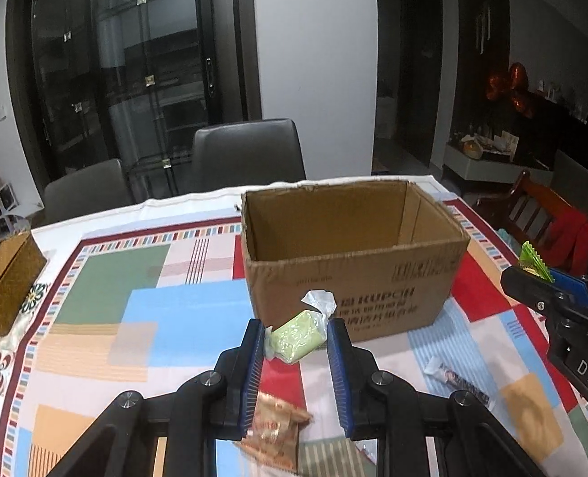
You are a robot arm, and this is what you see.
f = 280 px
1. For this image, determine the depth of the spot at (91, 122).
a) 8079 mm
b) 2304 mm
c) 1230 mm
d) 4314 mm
c) 1230 mm
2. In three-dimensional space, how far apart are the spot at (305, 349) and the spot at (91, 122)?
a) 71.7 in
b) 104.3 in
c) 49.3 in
a) 71.7 in
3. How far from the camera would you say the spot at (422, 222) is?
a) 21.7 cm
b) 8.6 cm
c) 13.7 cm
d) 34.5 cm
d) 34.5 cm
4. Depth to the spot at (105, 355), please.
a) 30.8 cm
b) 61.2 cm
a) 30.8 cm
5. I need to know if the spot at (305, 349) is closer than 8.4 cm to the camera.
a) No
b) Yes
a) No
